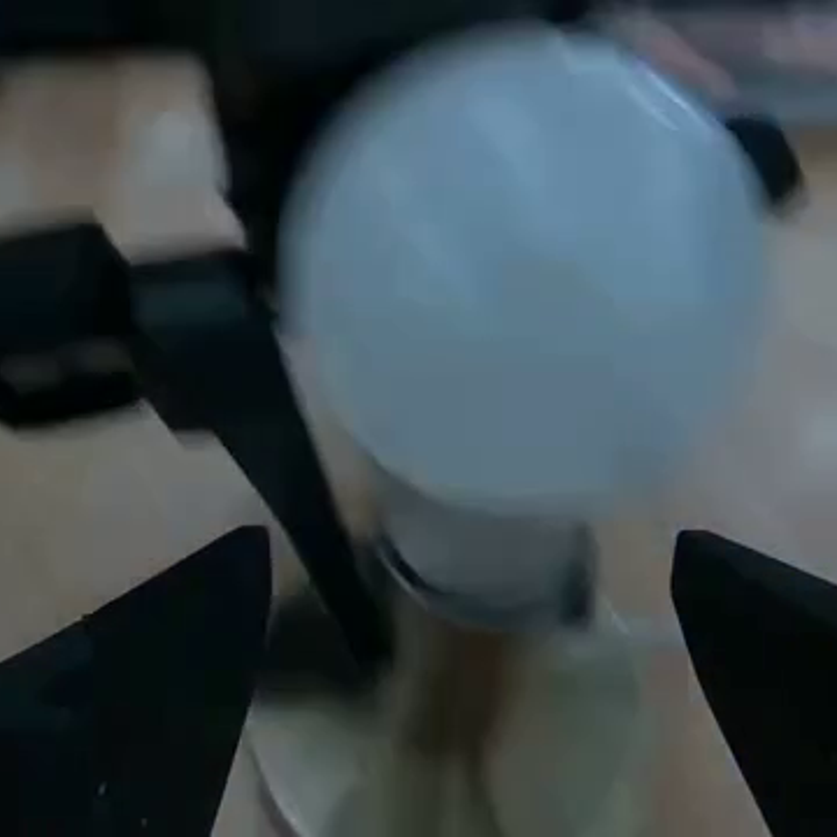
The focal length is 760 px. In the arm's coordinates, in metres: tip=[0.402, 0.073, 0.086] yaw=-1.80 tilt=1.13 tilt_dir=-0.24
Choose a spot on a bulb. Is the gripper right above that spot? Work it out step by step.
Bulb: at (519, 277)
Spot straight below the gripper: (466, 551)
Error right in the picture ≈ 0.002 m
Error up in the picture ≈ 0.006 m
Picture right, in the arm's axes = (cos(yaw), sin(yaw)) = (cos(-1.80), sin(-1.80)) = (-0.227, -0.974)
Picture up, in the arm's axes = (-sin(yaw), cos(yaw)) = (0.974, -0.227)
Move = error right × picture right + error up × picture up = 0.002 × (-0.227, -0.974) + 0.006 × (0.974, -0.227) = (0.005, -0.003) m
Goal = tip + move = (0.402, 0.073) + (0.005, -0.003) = (0.407, 0.070) m
Length of the move = √(0.005² + (-0.003)²) = 0.006 m
Lined up (within 0.02 m)? 0.006 < 0.02, so yes
